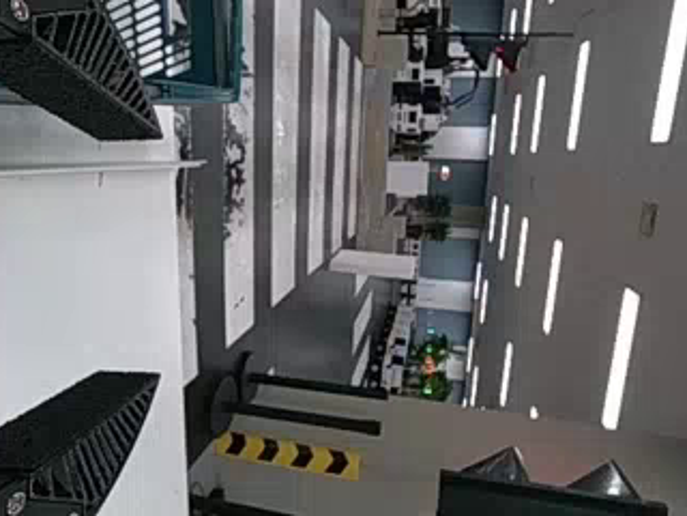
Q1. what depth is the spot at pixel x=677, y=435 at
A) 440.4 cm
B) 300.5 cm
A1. B) 300.5 cm

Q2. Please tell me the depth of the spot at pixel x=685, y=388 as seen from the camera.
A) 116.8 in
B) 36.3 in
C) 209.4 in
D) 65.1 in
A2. A) 116.8 in

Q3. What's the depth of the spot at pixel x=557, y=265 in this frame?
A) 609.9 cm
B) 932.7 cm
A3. A) 609.9 cm

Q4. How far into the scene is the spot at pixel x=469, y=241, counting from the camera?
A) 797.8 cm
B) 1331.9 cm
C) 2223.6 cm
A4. B) 1331.9 cm

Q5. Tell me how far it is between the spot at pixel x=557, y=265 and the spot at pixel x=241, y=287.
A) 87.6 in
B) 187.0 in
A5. B) 187.0 in

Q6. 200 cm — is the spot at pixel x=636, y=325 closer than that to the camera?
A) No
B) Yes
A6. A) No

